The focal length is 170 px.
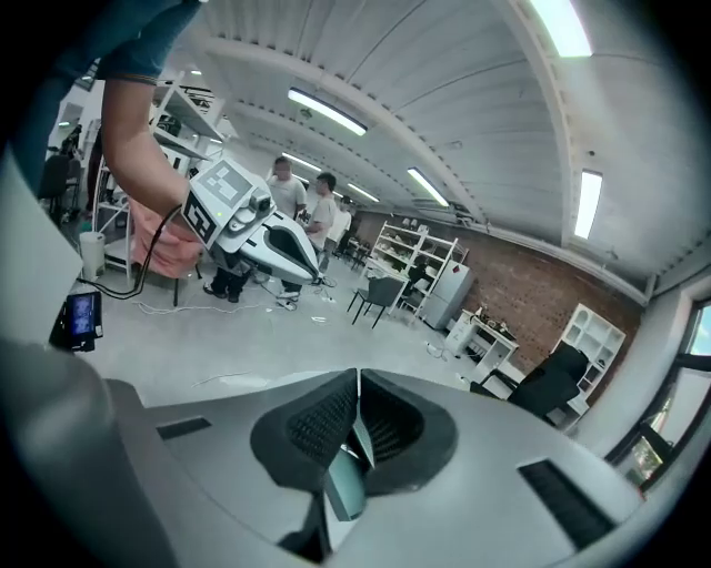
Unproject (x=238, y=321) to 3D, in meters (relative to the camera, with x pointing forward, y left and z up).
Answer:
(1.781, 1.443, -0.474)

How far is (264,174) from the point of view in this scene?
5754 millimetres

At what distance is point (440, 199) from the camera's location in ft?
12.22

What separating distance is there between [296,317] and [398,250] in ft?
16.13

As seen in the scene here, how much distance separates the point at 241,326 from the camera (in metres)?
1.73

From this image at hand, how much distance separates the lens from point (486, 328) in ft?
10.47

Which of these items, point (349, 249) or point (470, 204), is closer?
point (470, 204)

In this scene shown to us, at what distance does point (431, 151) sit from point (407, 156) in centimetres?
81.8

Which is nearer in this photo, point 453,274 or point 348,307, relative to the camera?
point 348,307

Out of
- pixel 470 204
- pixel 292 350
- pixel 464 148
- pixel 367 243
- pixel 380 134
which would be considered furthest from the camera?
pixel 367 243

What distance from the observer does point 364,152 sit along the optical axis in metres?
4.18

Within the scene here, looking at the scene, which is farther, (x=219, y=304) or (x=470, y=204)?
(x=470, y=204)

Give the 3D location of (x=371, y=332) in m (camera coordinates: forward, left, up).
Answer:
(2.970, -0.279, -0.906)

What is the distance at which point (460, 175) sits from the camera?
3.10 metres

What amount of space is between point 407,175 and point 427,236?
2031 mm

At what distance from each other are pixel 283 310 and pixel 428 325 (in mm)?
3905

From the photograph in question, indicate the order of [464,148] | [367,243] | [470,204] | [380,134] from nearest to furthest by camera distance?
1. [464,148]
2. [380,134]
3. [470,204]
4. [367,243]

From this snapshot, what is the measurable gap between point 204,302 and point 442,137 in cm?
460.5

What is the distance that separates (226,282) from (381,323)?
9.512ft

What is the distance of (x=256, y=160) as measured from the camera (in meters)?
5.28

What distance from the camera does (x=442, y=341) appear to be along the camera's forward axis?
3.91 meters

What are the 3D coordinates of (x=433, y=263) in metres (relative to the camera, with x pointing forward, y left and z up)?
(5.089, -2.492, 0.615)

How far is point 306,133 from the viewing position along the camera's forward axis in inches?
155.10
